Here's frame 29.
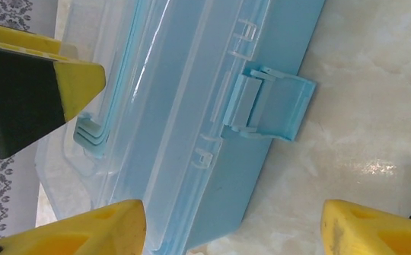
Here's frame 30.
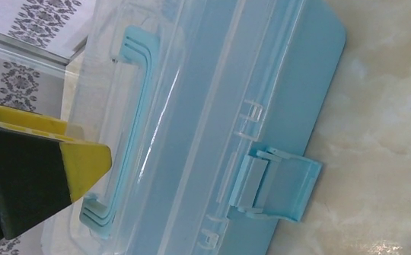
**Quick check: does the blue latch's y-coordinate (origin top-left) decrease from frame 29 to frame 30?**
no

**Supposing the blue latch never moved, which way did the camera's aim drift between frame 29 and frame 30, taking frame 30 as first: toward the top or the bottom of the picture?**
the bottom

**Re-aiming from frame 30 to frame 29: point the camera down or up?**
down

